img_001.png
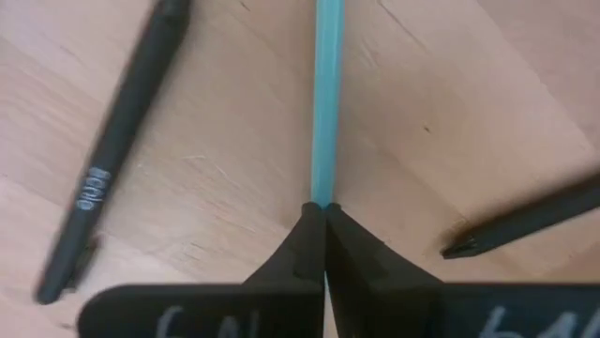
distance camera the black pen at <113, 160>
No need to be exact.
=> Estimated at 97 mm.
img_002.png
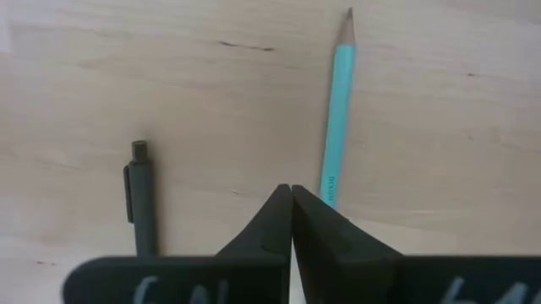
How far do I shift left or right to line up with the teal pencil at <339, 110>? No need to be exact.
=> Around 19 mm to the right.
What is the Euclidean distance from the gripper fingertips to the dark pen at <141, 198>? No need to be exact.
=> approx 74 mm
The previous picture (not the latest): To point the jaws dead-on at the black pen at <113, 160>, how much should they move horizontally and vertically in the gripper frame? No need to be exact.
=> Roughly 70 mm to the left and 24 mm up.
